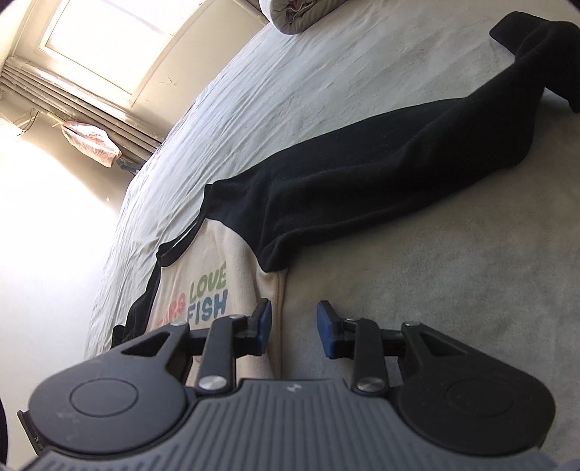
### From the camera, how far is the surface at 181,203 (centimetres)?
~50.4 centimetres.

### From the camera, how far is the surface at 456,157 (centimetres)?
~11.3 centimetres.

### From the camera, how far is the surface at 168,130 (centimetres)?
~229.7 centimetres.

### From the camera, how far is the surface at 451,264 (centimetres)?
~11.7 centimetres.

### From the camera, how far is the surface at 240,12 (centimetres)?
~161.1 centimetres.

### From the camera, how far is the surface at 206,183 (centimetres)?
~43.8 centimetres.

